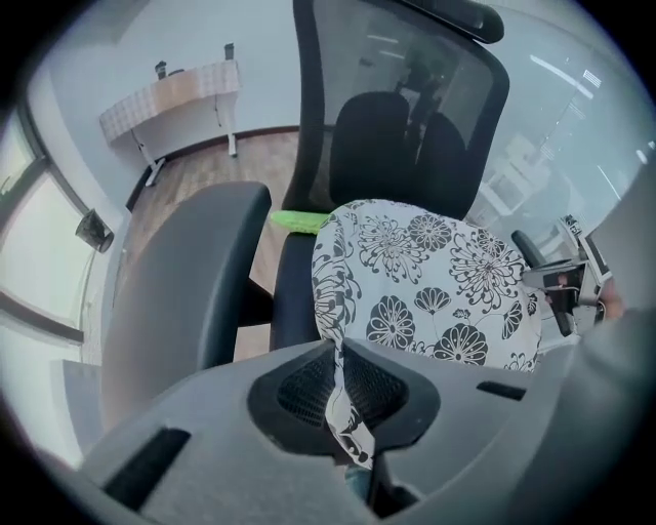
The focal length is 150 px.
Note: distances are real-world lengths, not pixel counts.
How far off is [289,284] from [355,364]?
0.19 meters

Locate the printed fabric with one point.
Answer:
(344,400)

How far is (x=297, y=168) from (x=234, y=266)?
0.754 feet

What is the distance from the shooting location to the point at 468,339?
153 mm

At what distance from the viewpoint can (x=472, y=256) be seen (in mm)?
218

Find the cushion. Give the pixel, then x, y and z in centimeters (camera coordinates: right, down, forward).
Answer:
[429, 283], at (13.5, 2.8, 19.4)

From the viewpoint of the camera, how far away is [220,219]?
9.3 cm

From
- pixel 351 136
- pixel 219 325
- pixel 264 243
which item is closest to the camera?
pixel 219 325

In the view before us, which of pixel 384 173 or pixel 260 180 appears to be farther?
pixel 260 180

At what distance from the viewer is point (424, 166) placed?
0.27 metres

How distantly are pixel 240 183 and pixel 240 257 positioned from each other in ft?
0.27

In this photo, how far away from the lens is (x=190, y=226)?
8.5 centimetres

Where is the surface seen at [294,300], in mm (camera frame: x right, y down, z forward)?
(-61, 61, 243)

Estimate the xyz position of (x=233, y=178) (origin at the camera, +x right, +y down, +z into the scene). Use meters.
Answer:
(-0.805, -0.686, 1.042)

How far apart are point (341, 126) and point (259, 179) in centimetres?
111.7

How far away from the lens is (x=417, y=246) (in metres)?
0.22

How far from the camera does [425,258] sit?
215 mm

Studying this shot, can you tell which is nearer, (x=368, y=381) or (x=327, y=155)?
(x=368, y=381)

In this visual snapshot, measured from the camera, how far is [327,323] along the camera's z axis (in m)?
0.12
